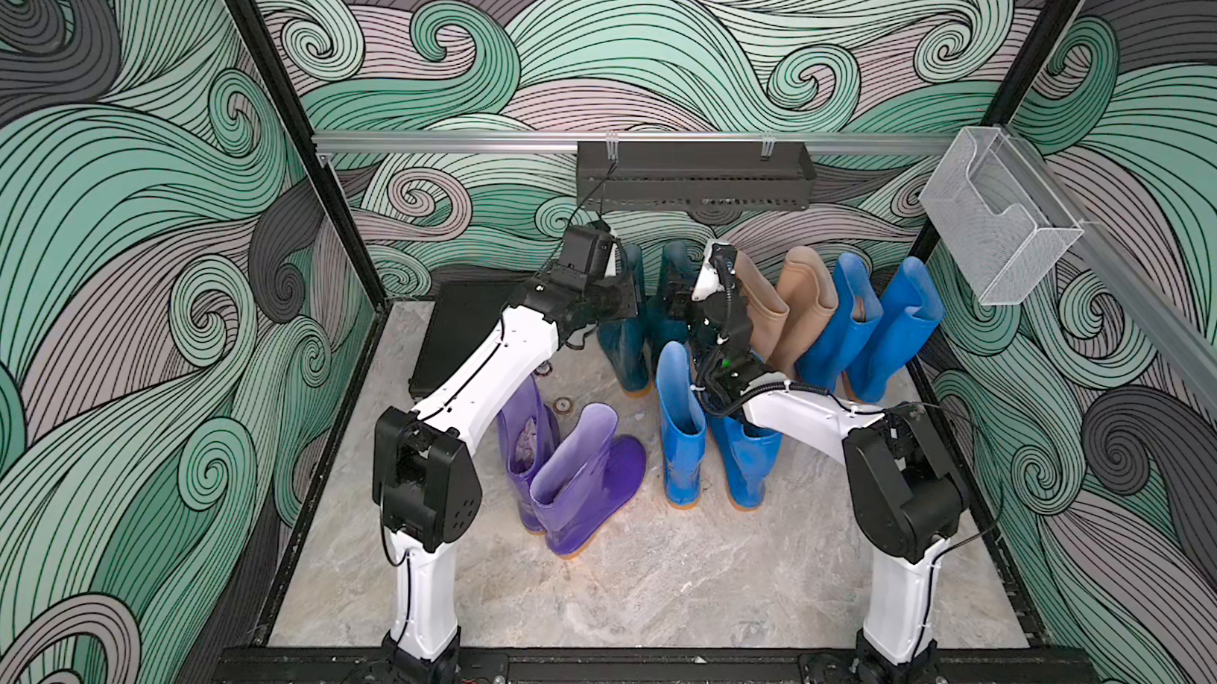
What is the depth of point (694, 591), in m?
0.837
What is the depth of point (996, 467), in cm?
96.1
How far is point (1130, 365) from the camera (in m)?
0.719
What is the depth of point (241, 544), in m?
0.826
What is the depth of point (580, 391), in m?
1.074
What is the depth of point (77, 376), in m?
0.577
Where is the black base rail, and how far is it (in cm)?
(484, 676), 75.1 cm
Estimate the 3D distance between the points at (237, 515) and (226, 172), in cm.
51.1
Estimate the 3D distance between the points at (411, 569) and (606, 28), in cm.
80.6
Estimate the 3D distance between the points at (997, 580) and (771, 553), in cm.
34.7
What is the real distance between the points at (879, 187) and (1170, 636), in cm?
79.3
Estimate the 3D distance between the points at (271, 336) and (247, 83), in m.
0.394
